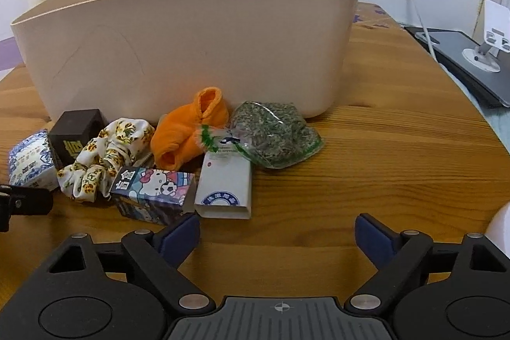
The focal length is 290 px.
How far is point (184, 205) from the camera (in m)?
0.15
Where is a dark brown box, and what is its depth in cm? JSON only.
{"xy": [75, 130], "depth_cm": 17.6}
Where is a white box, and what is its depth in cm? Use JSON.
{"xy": [227, 183], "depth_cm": 17.1}
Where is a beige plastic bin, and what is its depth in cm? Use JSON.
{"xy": [190, 40], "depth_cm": 16.8}
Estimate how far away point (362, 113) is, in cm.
25.9
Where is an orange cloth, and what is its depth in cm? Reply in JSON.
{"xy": [190, 130], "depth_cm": 18.5}
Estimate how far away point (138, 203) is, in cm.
15.1
